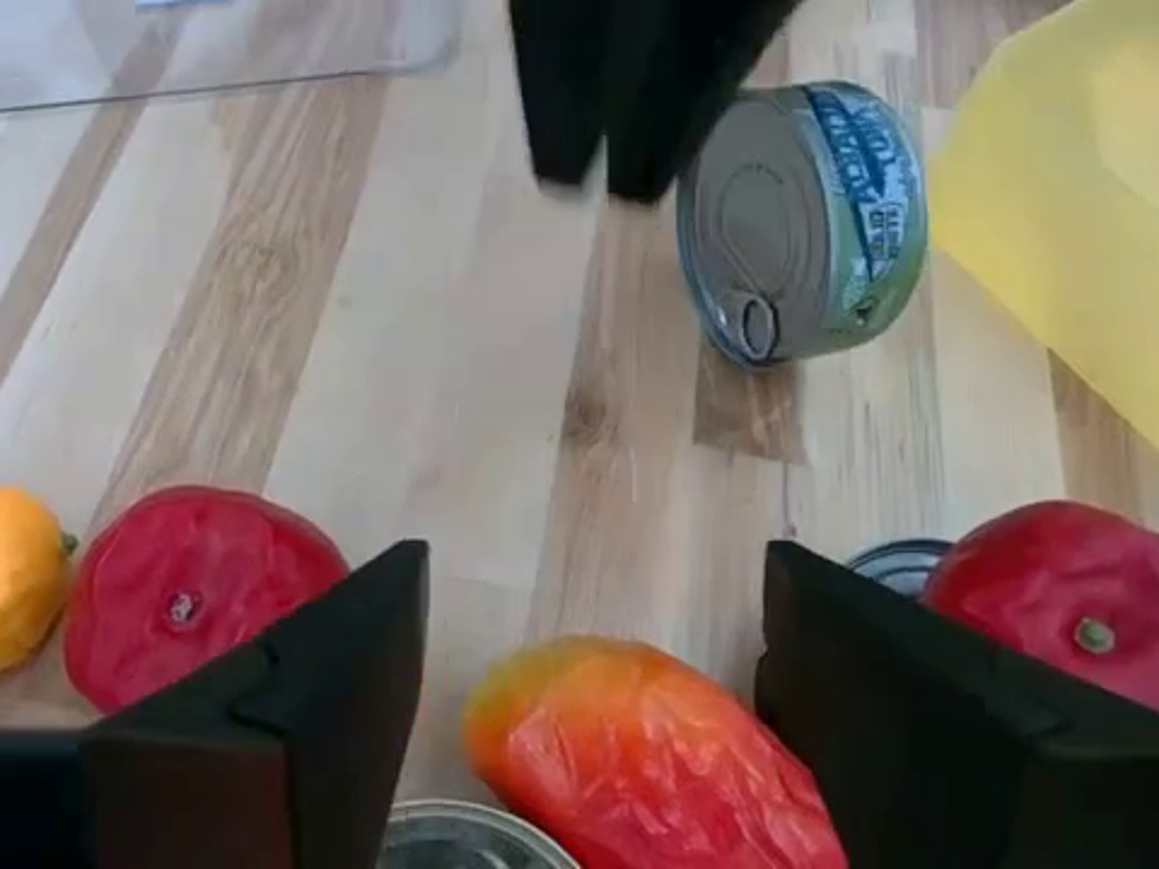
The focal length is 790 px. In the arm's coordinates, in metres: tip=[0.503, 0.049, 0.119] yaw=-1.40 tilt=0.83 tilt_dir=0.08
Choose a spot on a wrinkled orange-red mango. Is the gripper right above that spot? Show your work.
Wrinkled orange-red mango: at (641, 754)
Spot straight below the gripper: (535, 679)
Offset right in the picture ≈ 0.022 m
Offset up in the picture ≈ -0.017 m
Picture right, in the arm's axes = (cos(yaw), sin(yaw)) = (cos(-1.40), sin(-1.40)) = (0.170, -0.985)
Picture up, in the arm's axes = (-sin(yaw), cos(yaw)) = (0.985, 0.170)
Move = offset right × picture right + offset up × picture up = 0.022 × (0.170, -0.985) + (-0.017) × (0.985, 0.170) = (-0.013, -0.025) m
Goal = tip + move = (0.503, 0.049) + (-0.013, -0.025) = (0.490, 0.024) m
Distance to move = √((-0.013)² + (-0.025)²) = 0.028 m
Lined up (within 0.02 m)? 0.028 ≥ 0.02, so no
